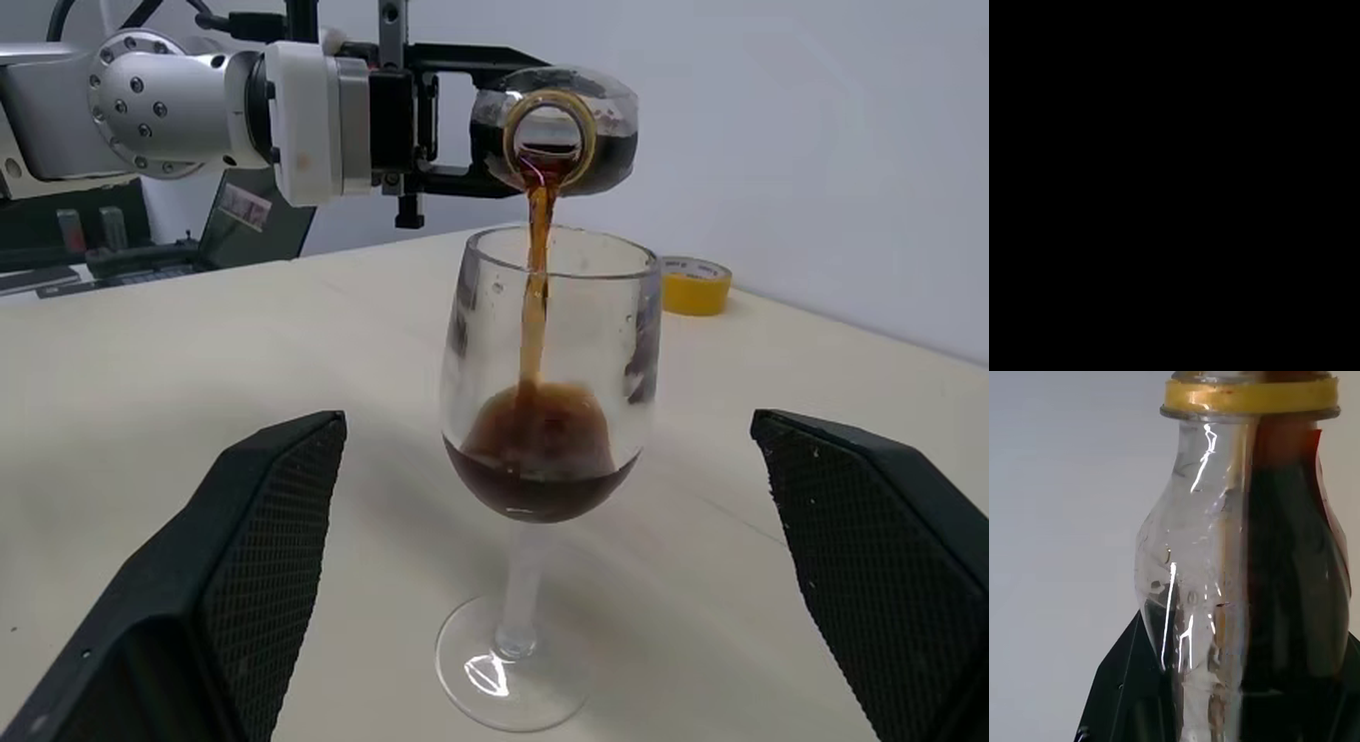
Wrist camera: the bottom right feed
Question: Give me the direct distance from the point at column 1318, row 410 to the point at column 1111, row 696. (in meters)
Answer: 0.065 m

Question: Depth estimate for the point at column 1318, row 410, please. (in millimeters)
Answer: 59 mm

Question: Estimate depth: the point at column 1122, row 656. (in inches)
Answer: 2.8 in

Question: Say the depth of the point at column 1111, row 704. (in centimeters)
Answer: 6.0 cm

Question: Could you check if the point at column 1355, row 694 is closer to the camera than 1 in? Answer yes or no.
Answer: no

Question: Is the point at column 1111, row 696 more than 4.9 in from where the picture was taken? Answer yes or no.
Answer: no

